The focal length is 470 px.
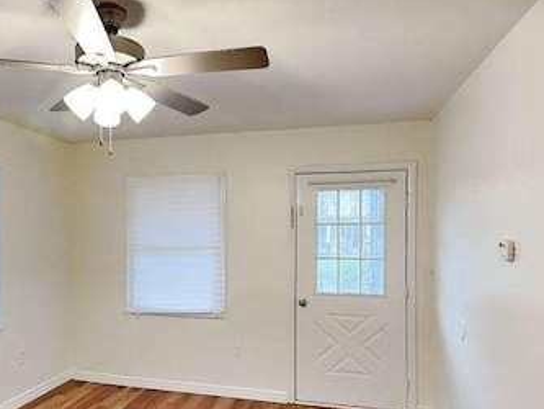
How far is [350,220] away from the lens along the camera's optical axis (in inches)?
158

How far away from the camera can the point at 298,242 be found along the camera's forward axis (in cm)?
402

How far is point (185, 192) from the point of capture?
4.17 m

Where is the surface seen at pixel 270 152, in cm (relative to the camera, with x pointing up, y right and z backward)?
(42, -4, -412)

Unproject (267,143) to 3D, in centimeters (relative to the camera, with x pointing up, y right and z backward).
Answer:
(50, -7, -413)

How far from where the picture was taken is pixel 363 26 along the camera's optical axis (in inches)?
87.1

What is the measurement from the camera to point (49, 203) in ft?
13.2

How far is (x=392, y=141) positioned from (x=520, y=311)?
210cm

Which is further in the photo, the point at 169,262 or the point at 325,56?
the point at 169,262

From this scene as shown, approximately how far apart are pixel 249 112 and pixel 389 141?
1208 millimetres

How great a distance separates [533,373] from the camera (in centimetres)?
197

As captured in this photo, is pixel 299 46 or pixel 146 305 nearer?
pixel 299 46

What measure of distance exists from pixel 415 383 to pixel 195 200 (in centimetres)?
236

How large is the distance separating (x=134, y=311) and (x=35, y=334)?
90 cm

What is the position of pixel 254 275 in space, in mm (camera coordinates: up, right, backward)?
(-628, -176, -4051)

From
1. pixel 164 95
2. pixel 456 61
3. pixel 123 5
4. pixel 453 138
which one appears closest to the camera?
pixel 123 5

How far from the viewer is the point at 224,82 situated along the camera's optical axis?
2827 millimetres

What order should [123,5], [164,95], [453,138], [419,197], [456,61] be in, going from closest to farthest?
[123,5], [164,95], [456,61], [453,138], [419,197]

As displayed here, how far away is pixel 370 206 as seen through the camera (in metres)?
4.00

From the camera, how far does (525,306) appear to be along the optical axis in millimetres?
2071

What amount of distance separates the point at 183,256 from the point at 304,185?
1224 millimetres

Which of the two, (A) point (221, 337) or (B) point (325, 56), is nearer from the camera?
(B) point (325, 56)

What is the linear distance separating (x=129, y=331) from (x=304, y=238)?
1827mm
